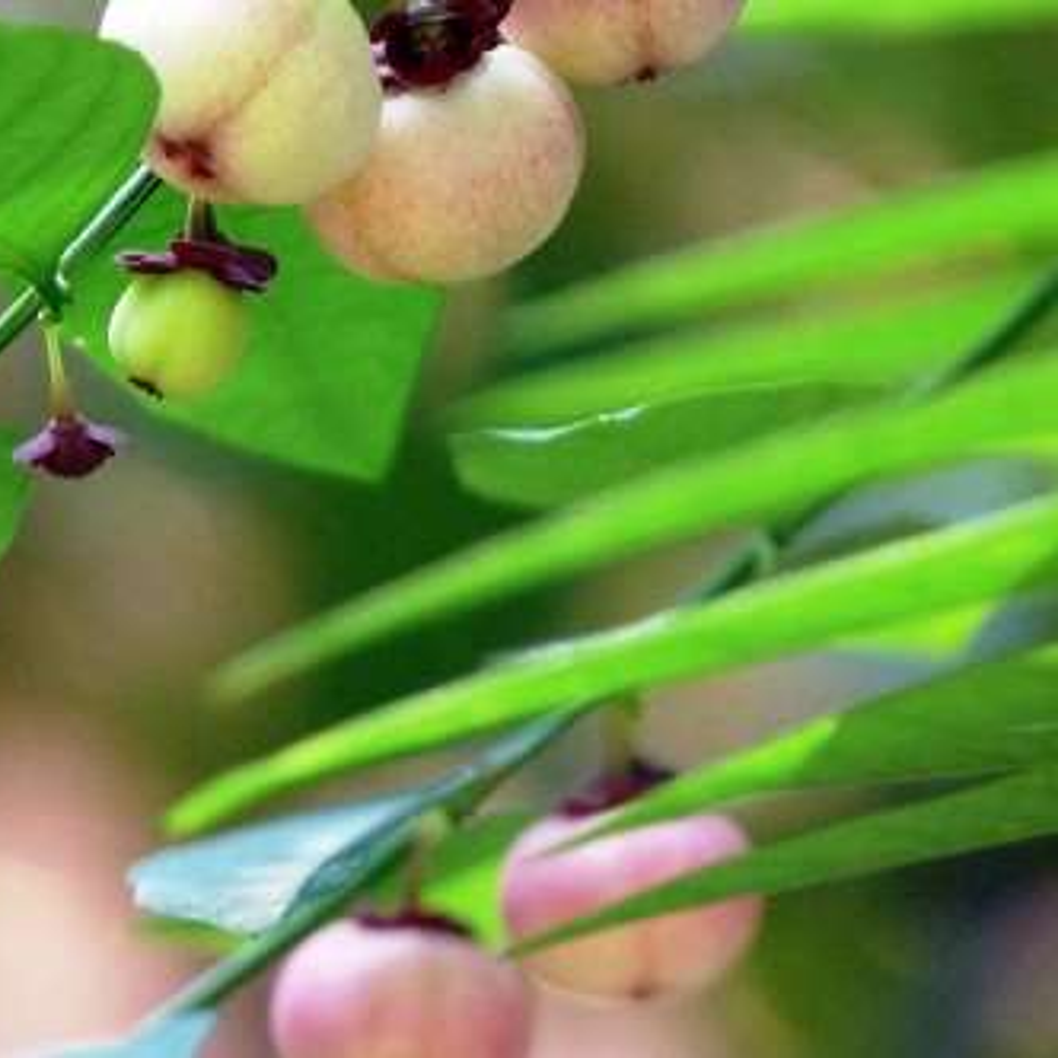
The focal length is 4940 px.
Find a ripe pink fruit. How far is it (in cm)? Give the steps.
Pixel: (460, 176)
Endpoints: (339, 259), (572, 97)
Size in pixels = √((572 − 339)² + (259 − 97)²) = 284 px
Actual size ≈ 1.5 cm
Depth = focal length × actual size / size in pixels = 4940 × 1.5 / 284 = 26.1 cm
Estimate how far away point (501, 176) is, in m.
0.266
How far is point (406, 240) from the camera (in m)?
0.268
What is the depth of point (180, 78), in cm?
25.5
